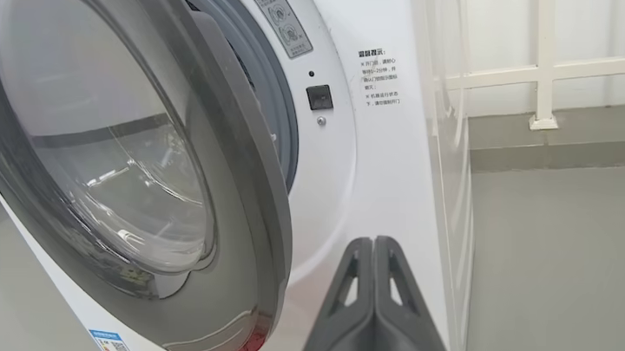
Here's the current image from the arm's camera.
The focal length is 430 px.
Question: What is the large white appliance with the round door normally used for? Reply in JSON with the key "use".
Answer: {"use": "washing clothes"}

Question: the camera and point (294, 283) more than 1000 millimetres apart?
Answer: No.

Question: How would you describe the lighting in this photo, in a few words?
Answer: Bright and fairly even

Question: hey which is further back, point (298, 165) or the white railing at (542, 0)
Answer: white railing at (542, 0)

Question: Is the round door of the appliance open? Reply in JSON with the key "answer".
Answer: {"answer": "yes"}

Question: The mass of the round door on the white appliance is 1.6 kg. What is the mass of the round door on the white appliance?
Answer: The round door has a mass of 1.6 kg.

